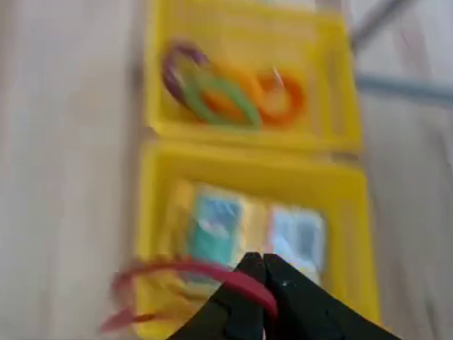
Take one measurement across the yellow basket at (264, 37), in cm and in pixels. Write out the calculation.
Actual span ≈ 15.3 cm
Opposite edges: (146, 65), (352, 82)
Span in the image = √((352 − 146)² + (82 − 65)²) = 207 px
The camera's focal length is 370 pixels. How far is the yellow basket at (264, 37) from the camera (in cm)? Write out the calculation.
Depth = focal length × actual span ÷ span in the image = 370 × 15.3 ÷ 207 = 27.3 cm
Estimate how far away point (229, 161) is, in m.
0.237
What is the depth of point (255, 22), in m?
0.284
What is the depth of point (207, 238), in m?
0.249
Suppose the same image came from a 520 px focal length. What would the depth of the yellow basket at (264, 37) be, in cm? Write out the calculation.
Depth = focal length × actual span ÷ span in the image = 520 × 15.3 ÷ 207 = 38.4 cm
